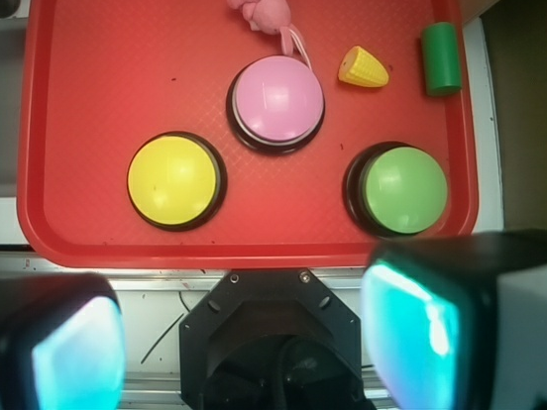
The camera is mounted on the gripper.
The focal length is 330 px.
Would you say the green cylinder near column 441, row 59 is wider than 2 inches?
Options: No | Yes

No

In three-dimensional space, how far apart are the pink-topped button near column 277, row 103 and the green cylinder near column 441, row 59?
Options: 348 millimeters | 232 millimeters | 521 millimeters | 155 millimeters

155 millimeters

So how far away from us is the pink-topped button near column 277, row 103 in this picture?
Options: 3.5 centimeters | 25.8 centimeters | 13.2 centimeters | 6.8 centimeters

25.8 centimeters

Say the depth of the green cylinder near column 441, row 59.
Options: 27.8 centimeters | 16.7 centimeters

27.8 centimeters

